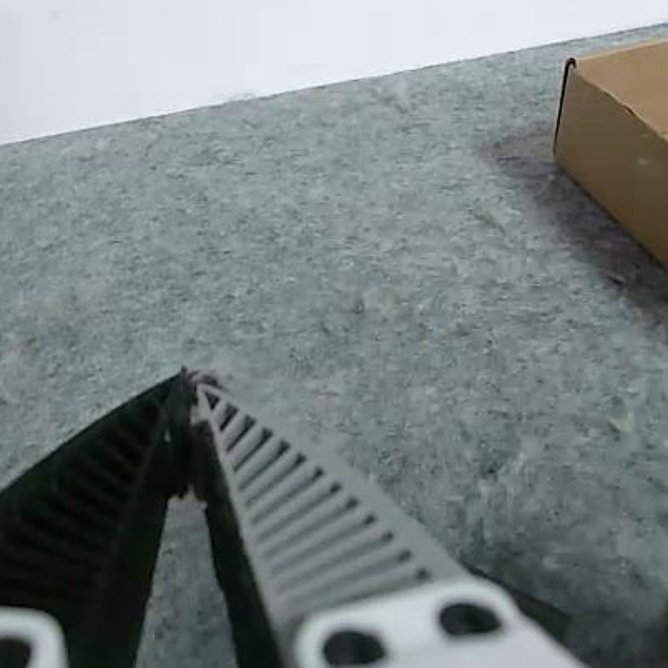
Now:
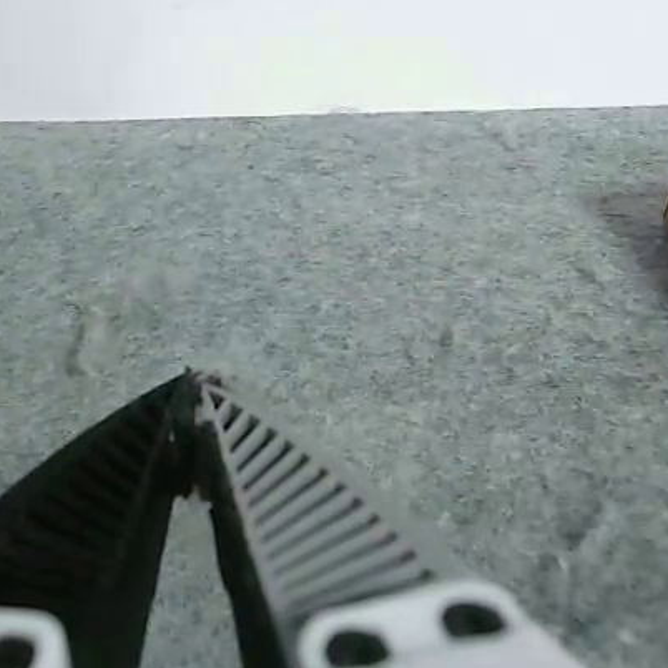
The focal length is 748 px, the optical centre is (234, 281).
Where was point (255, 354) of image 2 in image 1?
[174, 353]
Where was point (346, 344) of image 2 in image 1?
[262, 328]
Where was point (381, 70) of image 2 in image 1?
[269, 52]
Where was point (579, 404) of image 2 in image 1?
[489, 347]
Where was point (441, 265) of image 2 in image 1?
[347, 234]
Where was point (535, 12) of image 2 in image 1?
out of view
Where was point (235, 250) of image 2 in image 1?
[145, 252]
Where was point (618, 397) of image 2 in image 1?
[526, 334]
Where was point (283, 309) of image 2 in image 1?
[198, 304]
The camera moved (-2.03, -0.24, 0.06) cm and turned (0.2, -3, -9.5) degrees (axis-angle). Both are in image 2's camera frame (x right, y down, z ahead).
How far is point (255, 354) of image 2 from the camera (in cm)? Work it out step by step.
Match in image 1: (174, 353)
Lens distortion: small
With the camera's turn undone = (174, 353) rotated by (-0.2, 3, 9.5) degrees = (202, 348)
Shift in x = 202 − 255 = -53 px
Pixels from centre = 202 − 234 = -32 px
Depth = (focal length × move right − pixels from centre × move ahead) / shift = (748 × (-2.03) − (-32) × 0.06) / (-53) = (-1518.44 − (-1.92)) / (-53) = -1516.52 / (-53) = 28.6 cm
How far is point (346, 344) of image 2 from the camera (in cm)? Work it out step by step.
Match in image 1: (262, 328)
Lens distortion: small
With the camera's turn undone = (262, 328) rotated by (-0.2, 3, 9.5) degrees = (293, 338)
Shift in x = 293 − 346 = -53 px
Pixels from centre = 293 − 234 = 59 px
Depth = (focal length × move right − pixels from centre × move ahead) / shift = (748 × (-2.03) − 59 × 0.06) / (-53) = (-1518.44 − 3.54) / (-53) = -1521.98 / (-53) = 28.7 cm
